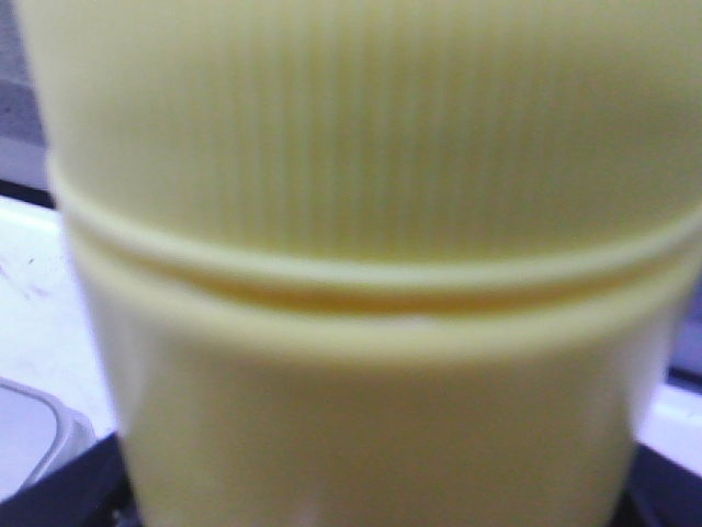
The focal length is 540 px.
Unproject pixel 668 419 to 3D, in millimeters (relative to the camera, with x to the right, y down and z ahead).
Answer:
(191, 101, 324)

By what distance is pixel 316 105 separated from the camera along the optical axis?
5.22 inches

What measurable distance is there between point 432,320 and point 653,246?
5.19 inches

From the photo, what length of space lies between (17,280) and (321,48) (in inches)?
10.94

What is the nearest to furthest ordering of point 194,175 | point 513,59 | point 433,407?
point 433,407
point 513,59
point 194,175

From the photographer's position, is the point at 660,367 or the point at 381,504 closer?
the point at 381,504

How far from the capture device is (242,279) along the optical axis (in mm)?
159

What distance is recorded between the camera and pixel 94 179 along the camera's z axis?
7.55 inches

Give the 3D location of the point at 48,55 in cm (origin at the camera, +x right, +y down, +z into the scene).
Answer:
(-9.7, -6.4, 17.7)

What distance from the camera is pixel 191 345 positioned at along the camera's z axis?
0.118 metres

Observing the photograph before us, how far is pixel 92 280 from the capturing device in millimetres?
192

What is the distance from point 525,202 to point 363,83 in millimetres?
65

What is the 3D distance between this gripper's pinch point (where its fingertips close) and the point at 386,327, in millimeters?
18

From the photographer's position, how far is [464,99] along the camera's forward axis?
0.415 feet

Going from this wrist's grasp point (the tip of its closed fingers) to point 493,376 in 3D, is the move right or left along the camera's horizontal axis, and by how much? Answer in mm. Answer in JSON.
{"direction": "right", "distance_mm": 17}

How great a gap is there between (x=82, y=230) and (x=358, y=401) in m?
0.142

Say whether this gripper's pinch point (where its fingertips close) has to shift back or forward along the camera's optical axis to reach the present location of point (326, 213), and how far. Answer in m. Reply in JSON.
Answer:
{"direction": "forward", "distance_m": 0.029}

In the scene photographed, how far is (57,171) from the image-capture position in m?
0.197

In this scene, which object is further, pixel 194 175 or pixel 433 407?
pixel 194 175

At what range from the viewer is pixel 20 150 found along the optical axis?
35.0 centimetres

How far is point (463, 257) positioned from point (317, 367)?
0.075m

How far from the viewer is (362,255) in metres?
0.153

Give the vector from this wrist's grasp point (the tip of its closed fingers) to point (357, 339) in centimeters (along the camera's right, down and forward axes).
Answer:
(-0.1, -1.2, 0.2)

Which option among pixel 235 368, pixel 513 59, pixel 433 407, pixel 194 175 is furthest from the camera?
pixel 194 175

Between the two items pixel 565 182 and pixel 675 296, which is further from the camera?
pixel 675 296

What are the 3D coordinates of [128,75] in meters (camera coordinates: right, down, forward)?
(-0.063, -0.050, 0.156)
